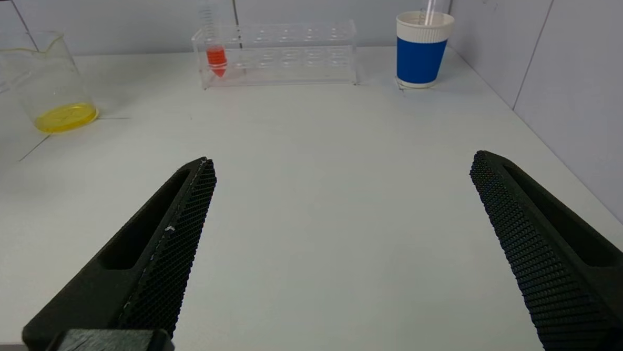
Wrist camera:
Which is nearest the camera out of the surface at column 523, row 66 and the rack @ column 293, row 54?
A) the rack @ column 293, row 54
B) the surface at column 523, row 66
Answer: B) the surface at column 523, row 66
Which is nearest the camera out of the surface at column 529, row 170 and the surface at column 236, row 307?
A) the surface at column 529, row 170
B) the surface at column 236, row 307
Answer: B) the surface at column 236, row 307
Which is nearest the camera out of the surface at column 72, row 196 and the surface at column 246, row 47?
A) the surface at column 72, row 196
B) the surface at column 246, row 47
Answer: A) the surface at column 72, row 196
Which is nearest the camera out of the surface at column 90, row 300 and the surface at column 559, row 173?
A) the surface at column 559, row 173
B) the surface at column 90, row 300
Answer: B) the surface at column 90, row 300
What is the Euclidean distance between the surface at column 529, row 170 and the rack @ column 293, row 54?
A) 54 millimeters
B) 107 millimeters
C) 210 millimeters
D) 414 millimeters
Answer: D) 414 millimeters
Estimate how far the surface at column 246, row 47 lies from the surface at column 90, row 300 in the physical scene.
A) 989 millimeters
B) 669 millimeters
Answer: B) 669 millimeters
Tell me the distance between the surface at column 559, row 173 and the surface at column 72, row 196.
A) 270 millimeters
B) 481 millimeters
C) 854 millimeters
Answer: B) 481 millimeters
